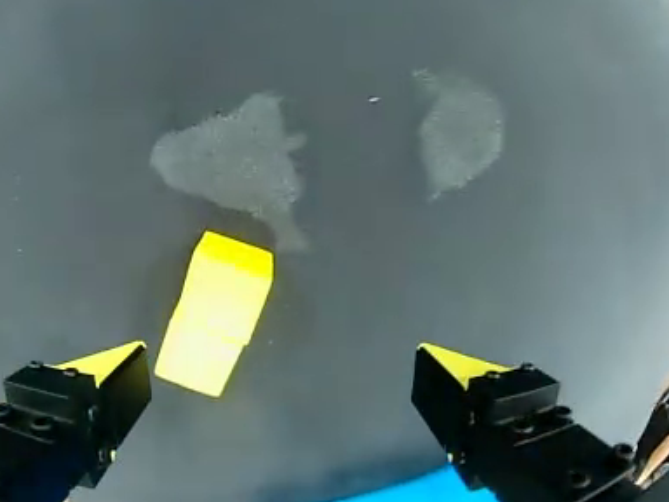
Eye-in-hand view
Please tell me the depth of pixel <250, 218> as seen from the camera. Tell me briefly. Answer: Pixel <250, 218> lies at roughly 15.1 cm from the camera.
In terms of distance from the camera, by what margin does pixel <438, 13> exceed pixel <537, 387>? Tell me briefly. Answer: Pixel <438, 13> sits deeper in the scene than pixel <537, 387>, by 6.2 cm.
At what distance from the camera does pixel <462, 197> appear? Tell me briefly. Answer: Relative to the camera, pixel <462, 197> sits at a depth of 16.6 cm.
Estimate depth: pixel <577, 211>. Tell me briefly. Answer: Pixel <577, 211> appears at a camera distance of 18.4 cm.
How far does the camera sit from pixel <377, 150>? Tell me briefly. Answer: The depth of pixel <377, 150> is 15.1 cm.
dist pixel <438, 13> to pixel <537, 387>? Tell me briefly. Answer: The distance separating pixel <438, 13> and pixel <537, 387> is roughly 15.0 cm.
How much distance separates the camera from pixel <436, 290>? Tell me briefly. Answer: The range from the camera to pixel <436, 290> is 18.0 cm.
